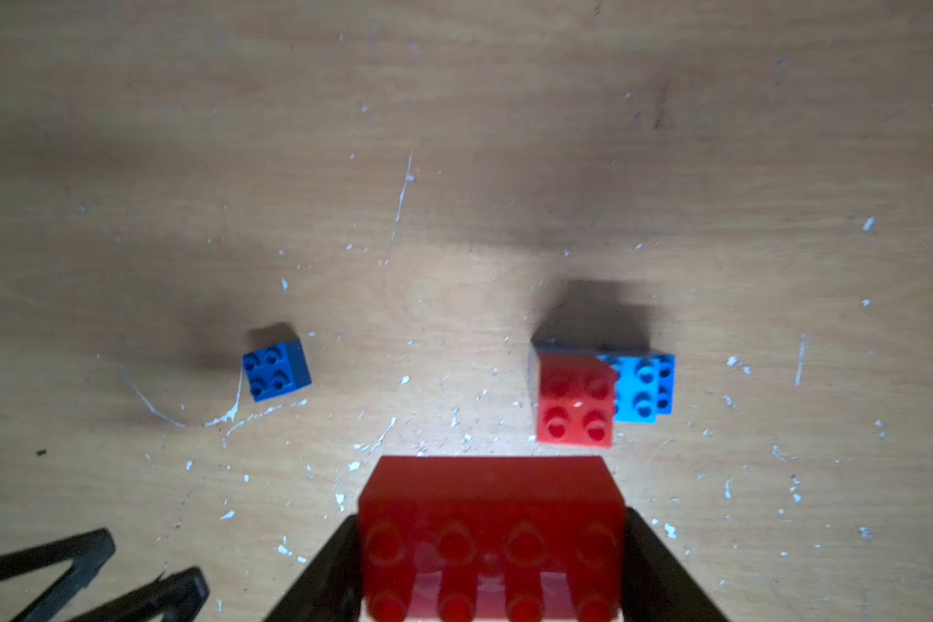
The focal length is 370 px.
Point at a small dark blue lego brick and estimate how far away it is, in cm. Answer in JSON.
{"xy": [274, 365], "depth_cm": 24.2}
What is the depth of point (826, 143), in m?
0.22
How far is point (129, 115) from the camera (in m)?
0.26
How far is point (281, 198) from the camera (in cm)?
25.6
